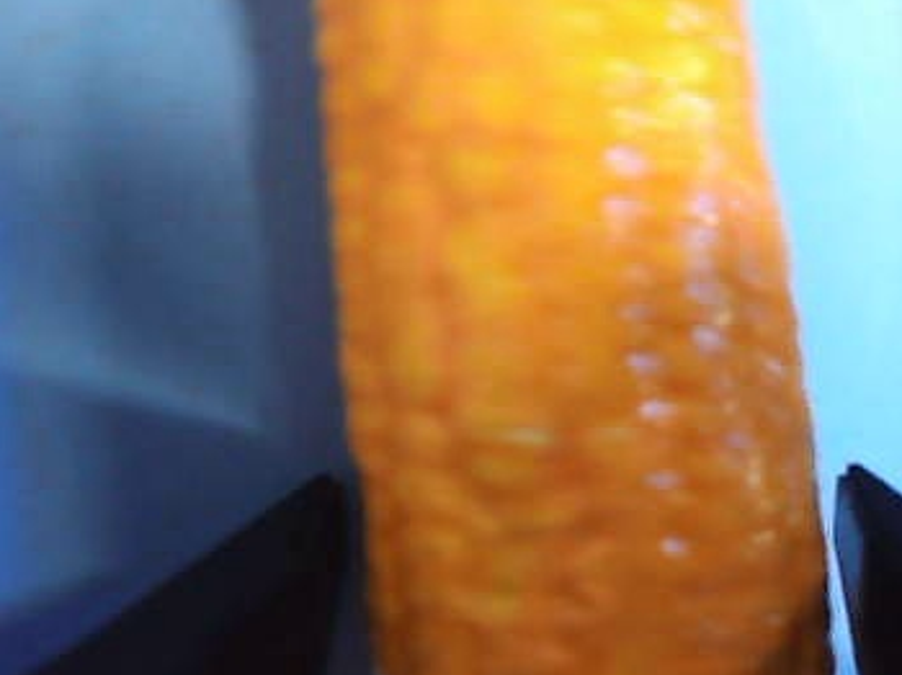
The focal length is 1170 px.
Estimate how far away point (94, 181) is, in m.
0.126
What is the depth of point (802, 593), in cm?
10.5
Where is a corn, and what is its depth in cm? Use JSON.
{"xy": [570, 331], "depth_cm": 9.9}
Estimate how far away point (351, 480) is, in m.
0.134
